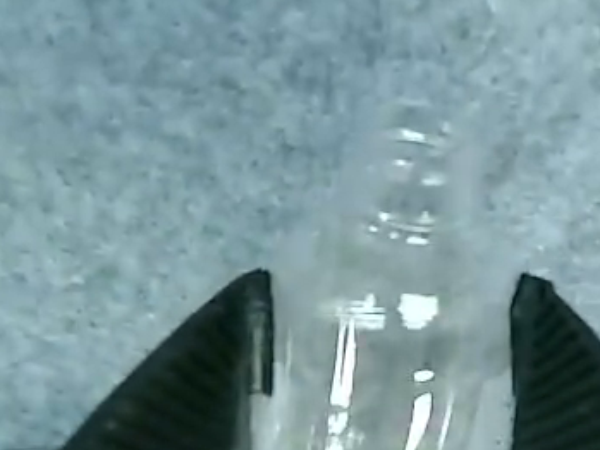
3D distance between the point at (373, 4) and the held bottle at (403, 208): 3.8 cm.
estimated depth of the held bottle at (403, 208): 14.1 cm.
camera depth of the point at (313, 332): 15.1 cm.
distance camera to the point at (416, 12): 12.2 cm.
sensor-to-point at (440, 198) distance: 13.8 cm.
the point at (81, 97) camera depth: 14.0 cm.
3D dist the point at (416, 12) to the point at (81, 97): 6.0 cm.
